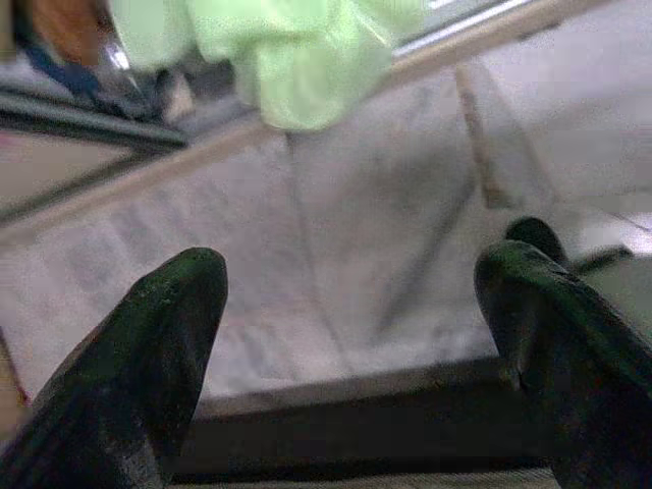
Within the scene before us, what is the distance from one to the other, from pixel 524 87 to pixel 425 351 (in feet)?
1.34

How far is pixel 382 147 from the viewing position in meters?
0.61

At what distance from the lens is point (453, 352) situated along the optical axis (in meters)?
0.64

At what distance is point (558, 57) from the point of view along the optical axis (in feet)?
1.76

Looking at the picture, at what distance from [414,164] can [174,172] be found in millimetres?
385

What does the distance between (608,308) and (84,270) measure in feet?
3.07

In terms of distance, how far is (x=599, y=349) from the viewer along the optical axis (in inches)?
2.43

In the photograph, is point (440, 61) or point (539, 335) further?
point (440, 61)

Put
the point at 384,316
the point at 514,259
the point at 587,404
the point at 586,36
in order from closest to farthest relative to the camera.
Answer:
the point at 587,404 → the point at 514,259 → the point at 586,36 → the point at 384,316

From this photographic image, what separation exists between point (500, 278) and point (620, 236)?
58.1 cm

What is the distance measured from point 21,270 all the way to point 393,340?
31.37 inches

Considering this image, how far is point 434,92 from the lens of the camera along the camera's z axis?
0.58m

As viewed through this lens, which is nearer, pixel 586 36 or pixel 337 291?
pixel 586 36

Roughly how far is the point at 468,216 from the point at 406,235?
92mm

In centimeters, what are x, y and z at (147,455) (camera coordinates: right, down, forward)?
(-2.9, 3.3, 6.5)

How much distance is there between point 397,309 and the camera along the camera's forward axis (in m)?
0.66

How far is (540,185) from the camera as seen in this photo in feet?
1.86

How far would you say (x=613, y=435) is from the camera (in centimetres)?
6.0

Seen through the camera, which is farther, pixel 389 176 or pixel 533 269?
pixel 389 176

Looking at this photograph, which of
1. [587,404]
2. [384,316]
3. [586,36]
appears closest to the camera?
[587,404]

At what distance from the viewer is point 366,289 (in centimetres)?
66.9

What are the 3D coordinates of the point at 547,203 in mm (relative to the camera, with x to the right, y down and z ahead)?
(298, -55, 567)

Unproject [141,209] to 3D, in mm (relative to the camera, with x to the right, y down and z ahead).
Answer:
(-341, -62, 751)
